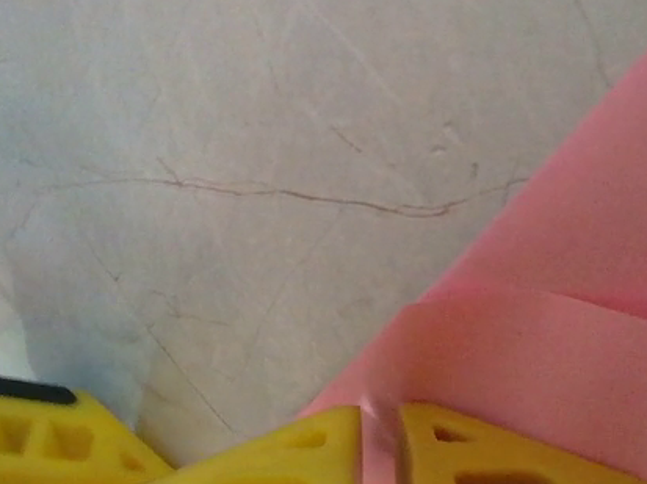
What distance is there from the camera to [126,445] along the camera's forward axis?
0.486ft

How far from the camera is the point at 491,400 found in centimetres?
7.9

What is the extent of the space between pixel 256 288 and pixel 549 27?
0.068m

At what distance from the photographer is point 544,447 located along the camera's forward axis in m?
0.074

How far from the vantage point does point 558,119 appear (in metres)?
0.067

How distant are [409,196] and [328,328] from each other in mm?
29

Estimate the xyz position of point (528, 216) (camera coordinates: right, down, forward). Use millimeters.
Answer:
(24, -3, 71)

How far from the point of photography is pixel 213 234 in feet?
0.383

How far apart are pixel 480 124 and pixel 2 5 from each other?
5.25 inches

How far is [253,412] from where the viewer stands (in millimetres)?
123

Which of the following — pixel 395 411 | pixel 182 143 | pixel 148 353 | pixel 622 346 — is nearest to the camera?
pixel 622 346

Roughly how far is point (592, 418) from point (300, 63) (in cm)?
6.2

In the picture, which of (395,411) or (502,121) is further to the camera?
(395,411)

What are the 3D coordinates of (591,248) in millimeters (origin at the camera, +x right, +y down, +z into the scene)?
(30, 1, 66)

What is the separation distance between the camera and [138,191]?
13.1cm

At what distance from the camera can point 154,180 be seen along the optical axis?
0.414 ft

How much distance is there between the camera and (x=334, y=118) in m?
0.089

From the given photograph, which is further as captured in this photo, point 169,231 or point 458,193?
point 169,231

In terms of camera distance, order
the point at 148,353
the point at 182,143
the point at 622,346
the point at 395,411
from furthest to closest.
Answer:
the point at 148,353, the point at 182,143, the point at 395,411, the point at 622,346

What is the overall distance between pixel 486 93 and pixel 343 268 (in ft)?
0.119

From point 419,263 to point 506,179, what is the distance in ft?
0.061

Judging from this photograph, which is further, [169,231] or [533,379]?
[169,231]

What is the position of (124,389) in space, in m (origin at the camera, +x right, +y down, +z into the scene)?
(-0.049, 0.036, 0.159)
